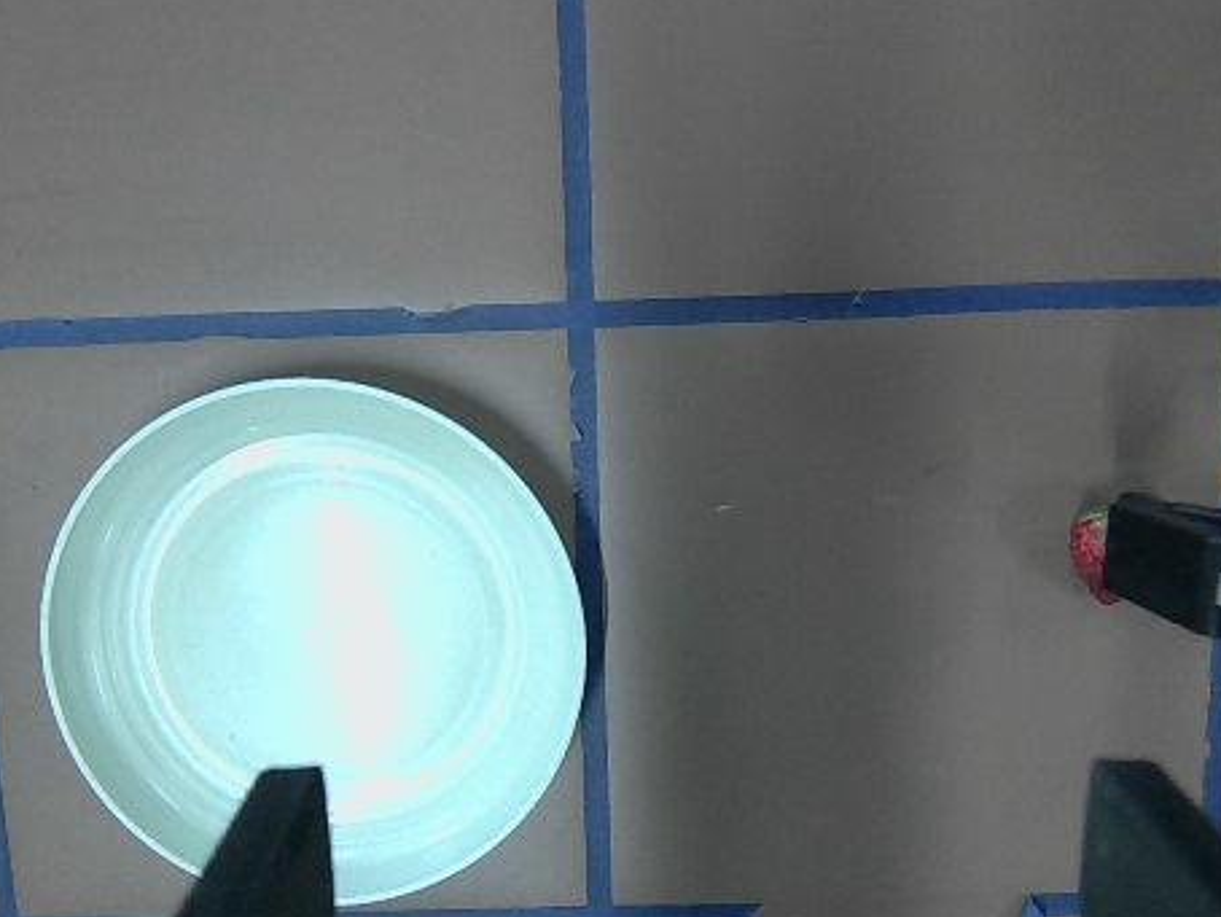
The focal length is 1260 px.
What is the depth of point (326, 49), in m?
0.43
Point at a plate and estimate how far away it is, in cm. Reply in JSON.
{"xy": [302, 574], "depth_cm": 46.6}
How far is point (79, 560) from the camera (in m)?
0.46
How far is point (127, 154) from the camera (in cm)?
44.2
